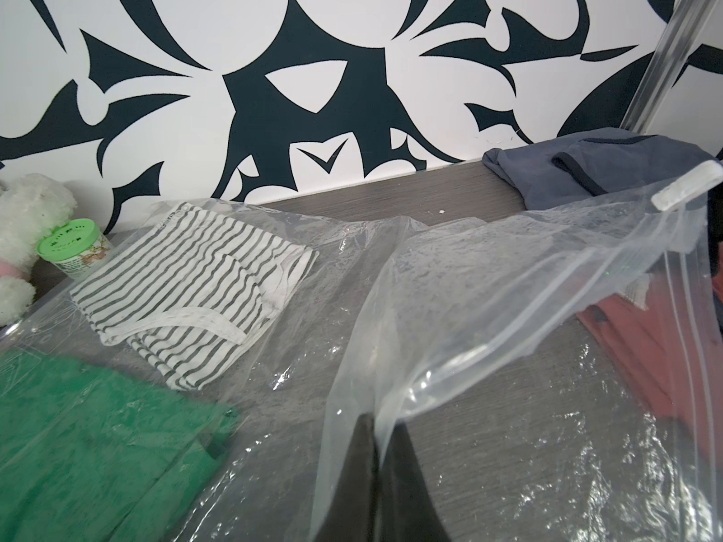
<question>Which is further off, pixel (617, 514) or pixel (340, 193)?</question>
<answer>pixel (340, 193)</answer>
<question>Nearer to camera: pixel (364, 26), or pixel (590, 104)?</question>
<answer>pixel (364, 26)</answer>
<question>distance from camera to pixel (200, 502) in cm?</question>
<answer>25.4</answer>
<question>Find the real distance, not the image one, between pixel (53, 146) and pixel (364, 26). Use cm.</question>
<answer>46.3</answer>
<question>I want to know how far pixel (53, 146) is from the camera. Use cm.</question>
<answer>43.5</answer>
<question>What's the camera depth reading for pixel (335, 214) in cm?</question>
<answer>48.6</answer>
